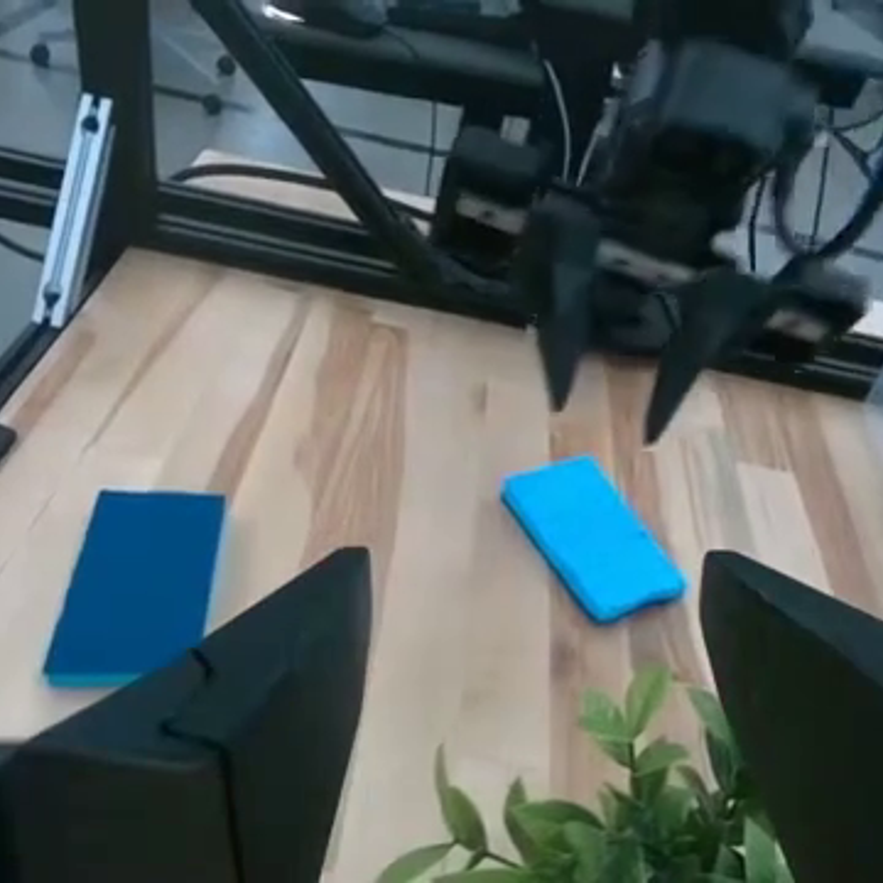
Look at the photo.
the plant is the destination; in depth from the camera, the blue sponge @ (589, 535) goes closer
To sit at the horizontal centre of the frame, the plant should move left.
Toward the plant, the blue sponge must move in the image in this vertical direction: down.
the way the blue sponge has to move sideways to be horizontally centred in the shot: left.
